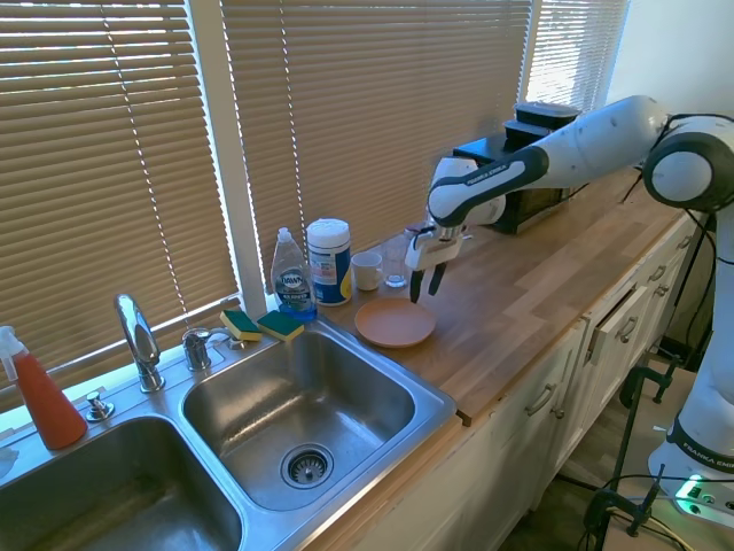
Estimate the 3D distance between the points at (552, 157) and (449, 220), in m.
0.219
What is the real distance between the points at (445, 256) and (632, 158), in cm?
47.5
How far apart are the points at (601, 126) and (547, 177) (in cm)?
11.0
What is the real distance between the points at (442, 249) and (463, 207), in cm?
22.5
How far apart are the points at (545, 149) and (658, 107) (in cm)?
16.8
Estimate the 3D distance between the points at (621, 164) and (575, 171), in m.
0.068
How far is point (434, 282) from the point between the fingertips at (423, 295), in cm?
4.7
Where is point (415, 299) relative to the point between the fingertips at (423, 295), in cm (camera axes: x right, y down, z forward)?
-2.5, 0.6, -4.3
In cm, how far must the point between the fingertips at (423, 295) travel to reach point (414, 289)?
6.1
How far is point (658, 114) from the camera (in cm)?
69.1
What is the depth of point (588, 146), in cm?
74.3
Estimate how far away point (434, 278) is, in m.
1.170
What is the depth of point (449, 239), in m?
1.078
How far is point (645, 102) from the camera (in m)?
0.694
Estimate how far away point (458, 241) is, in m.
1.146
